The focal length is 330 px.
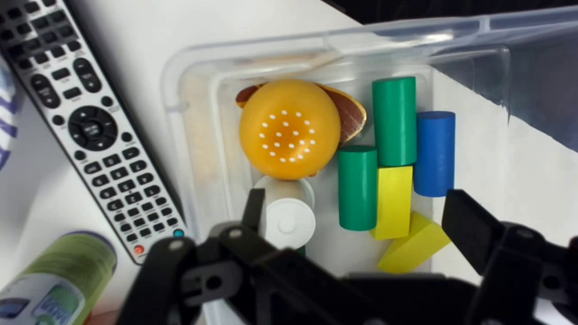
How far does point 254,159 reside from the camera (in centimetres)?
21.8

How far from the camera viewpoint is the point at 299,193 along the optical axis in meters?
0.220

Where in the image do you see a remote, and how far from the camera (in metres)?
(92, 128), 0.208 metres

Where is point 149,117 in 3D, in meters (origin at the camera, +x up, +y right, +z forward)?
(0.032, -0.098, 0.229)

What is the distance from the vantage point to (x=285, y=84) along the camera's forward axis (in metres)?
0.210

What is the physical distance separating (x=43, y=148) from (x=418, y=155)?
0.263 meters

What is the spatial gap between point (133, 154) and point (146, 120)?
27 millimetres

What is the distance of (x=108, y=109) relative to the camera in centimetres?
20.8

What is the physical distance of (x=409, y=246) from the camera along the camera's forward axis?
0.269 metres

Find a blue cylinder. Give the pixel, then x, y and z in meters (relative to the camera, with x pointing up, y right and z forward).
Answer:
(435, 154), at (0.007, 0.103, 0.238)

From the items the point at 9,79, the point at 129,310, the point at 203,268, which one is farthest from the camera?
the point at 9,79

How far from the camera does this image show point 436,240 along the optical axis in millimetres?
267

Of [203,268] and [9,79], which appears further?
[9,79]

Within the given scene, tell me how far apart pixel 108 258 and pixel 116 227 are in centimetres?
3.0

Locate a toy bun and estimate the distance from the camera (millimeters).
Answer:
[289,131], 210 millimeters

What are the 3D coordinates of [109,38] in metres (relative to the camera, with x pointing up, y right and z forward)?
(0.080, -0.117, 0.212)

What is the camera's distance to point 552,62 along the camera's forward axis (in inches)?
10.10

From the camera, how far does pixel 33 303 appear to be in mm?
179

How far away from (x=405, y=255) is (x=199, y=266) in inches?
8.25

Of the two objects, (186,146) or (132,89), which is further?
(132,89)
